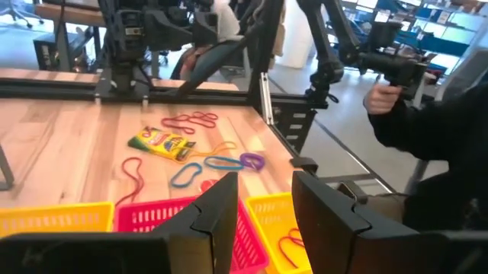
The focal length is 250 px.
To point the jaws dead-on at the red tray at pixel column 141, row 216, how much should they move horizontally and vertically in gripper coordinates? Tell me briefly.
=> It's 137 millimetres to the left and 135 millimetres down.
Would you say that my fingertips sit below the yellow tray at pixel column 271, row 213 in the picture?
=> No.
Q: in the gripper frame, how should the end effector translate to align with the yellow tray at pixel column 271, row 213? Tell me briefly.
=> Shift 28 millimetres to the right and 172 millimetres down.
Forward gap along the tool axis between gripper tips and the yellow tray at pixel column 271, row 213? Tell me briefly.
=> The yellow tray at pixel column 271, row 213: 209 millimetres.
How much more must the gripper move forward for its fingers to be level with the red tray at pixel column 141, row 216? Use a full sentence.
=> The red tray at pixel column 141, row 216 is 151 millimetres ahead.
